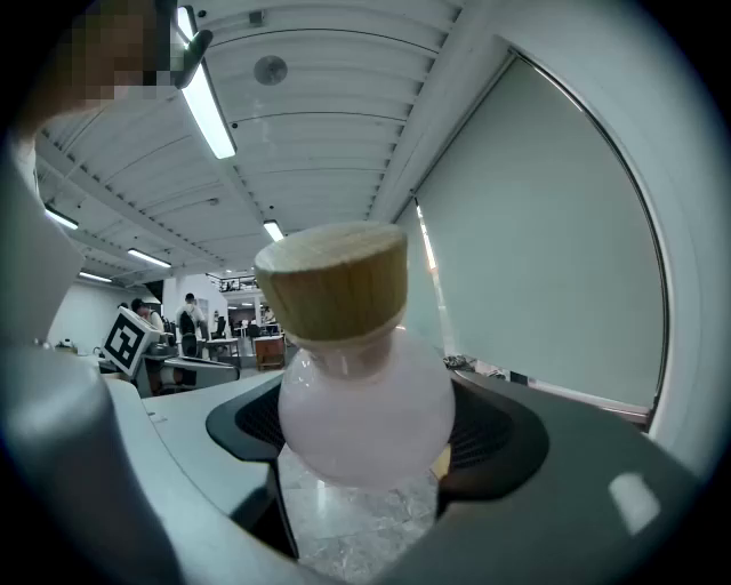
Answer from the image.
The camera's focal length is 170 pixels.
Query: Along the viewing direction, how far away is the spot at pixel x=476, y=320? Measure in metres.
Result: Maybe 1.294m.
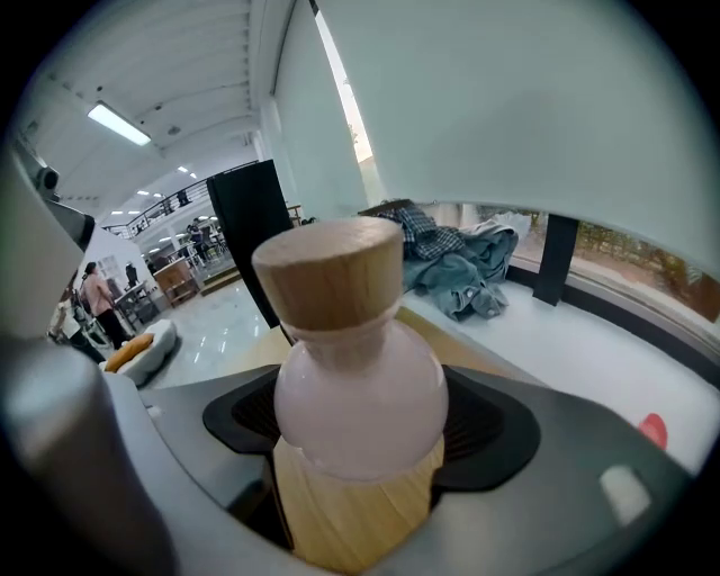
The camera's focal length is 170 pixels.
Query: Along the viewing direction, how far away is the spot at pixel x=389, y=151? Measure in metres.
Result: Maybe 0.631m.
